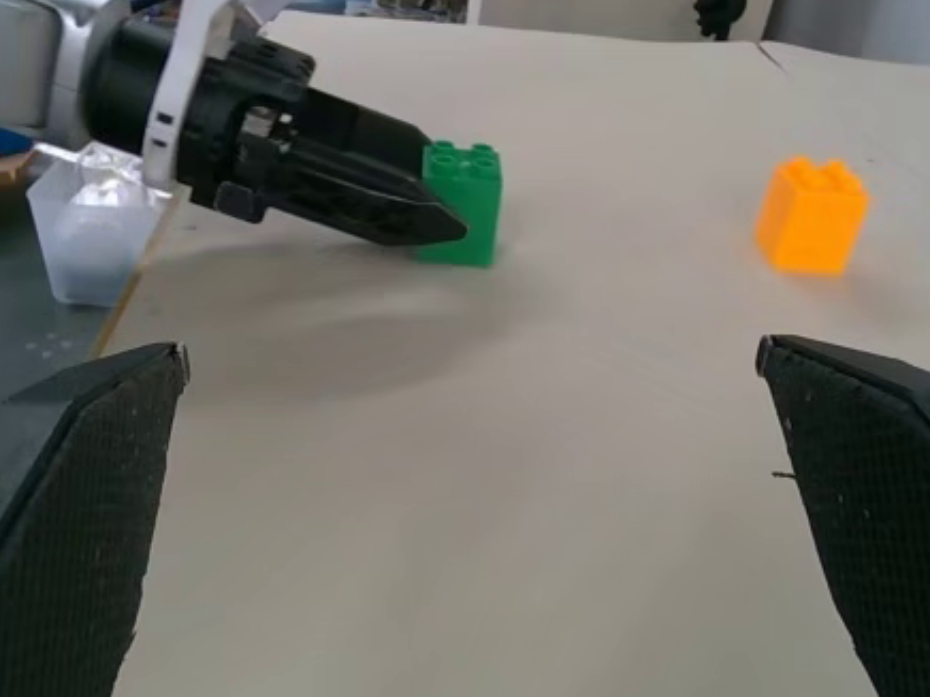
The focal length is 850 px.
(1) Where would you grab the orange cube located at column 815, row 212, its right or left side, to pull it out toward the nearest side edge of the image?
Solution: right
(2) To carry something from the orange cube located at column 815, row 212 over to the green cube located at column 463, row 180, which direction in the camera image does the arm travel, left or right?
Solution: left
